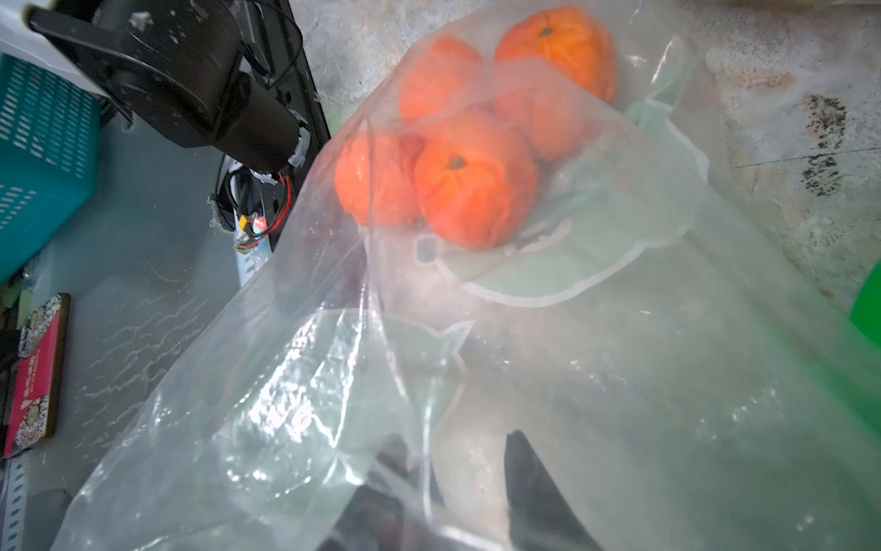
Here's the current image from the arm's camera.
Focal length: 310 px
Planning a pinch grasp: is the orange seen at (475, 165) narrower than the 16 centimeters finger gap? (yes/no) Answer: yes
